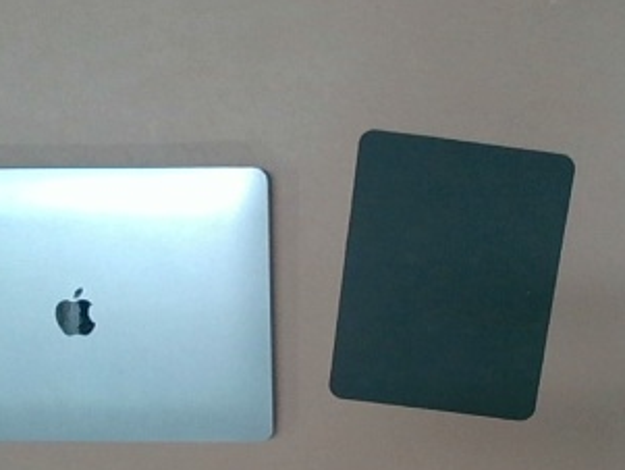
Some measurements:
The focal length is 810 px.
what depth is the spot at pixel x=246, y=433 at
Approximately 24.7in.
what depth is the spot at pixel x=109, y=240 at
Approximately 24.5in.
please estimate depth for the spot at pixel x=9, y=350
Approximately 25.0in.
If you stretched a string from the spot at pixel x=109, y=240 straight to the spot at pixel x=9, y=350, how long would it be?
Approximately 4.7in.
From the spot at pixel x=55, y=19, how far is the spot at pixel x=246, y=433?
Approximately 13.4in.
